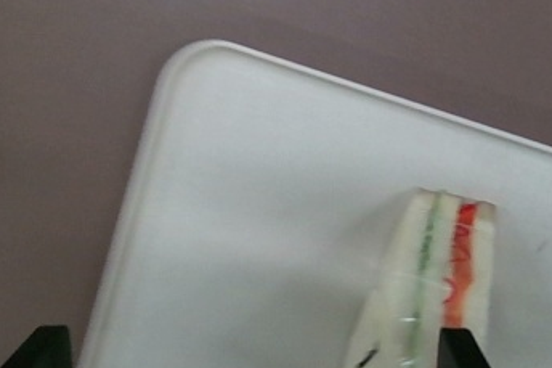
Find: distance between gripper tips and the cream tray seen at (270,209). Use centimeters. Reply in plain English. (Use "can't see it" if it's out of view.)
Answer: The distance separating the cream tray seen at (270,209) from the fingertips is 20.6 cm.
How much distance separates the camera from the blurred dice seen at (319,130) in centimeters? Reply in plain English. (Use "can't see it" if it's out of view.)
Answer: can't see it
